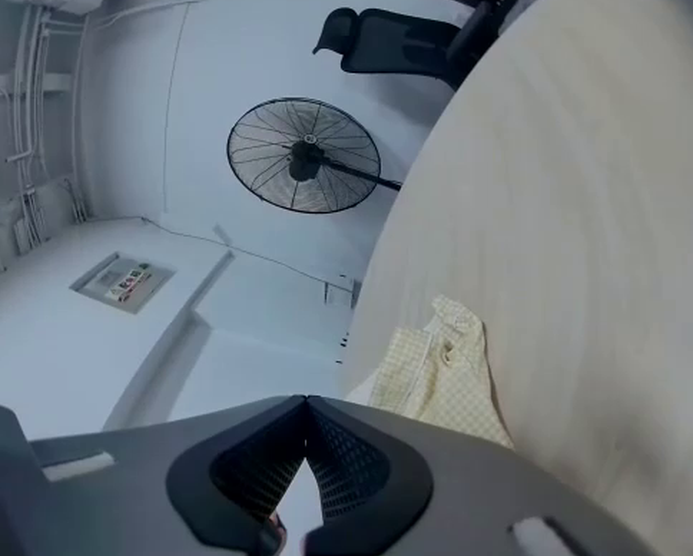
Which is nearer to the camera, would you say: point column 385, row 109 or point column 509, row 350?
point column 509, row 350

Where along the depth axis is the point @ column 444, row 371, counting from the camera (cm)?
21.9

Give the 3D distance separating point column 258, row 320 and the point @ column 444, row 371. Measure in cm.
110.7

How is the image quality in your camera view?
Slightly soft, with wide-angle distortion

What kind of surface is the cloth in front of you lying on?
A pale, light wood-like surface

Estimate depth: point column 299, row 175. Measure in cm.
106.5

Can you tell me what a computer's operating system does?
It manages the computer's hardware and lets other programs run on it.

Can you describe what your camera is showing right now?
A tilted view of a white-walled room shows a dark gripper near a yellow checked piece of cloth on a pale surface, with a large black fan and a black chair beyond.

